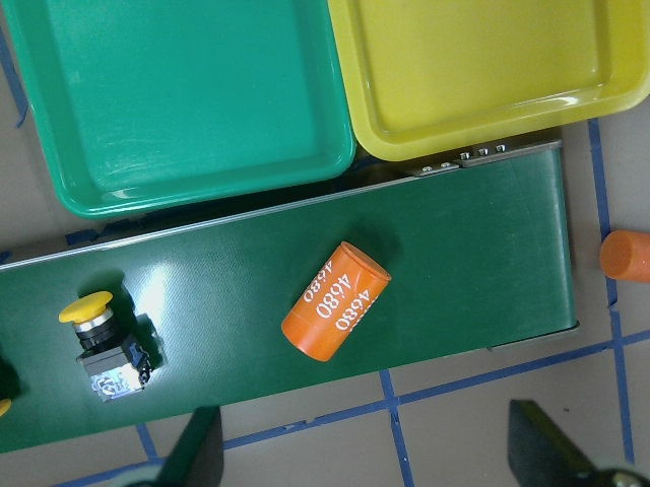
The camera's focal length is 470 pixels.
Seen from the camera, pixel (x=66, y=383) lies at a depth of 37.9 centimeters.
Seen from the camera, pixel (x=443, y=101) lies at a depth of 41.4 centimeters.
From the lens, pixel (x=547, y=105) is about 40.7 centimeters away.
Pixel (x=553, y=331) appears at a camera distance of 39.0 centimeters.
